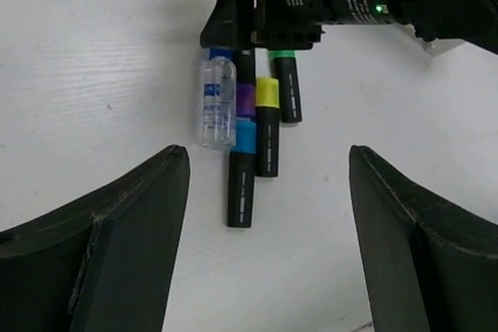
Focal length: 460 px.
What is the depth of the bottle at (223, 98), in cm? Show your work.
Real span ~ 3.2 cm
Edge pixels: (202, 98), (235, 99)
Span in pixels = sqrt((235 - 202)**2 + (99 - 98)**2) = 33 px
Distance from the camera = focal length * real span / span in pixels = 460 * 3.2 / 33 = 44.6 cm
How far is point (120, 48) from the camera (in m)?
0.432
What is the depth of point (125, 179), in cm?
11.1
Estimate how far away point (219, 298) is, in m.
0.416
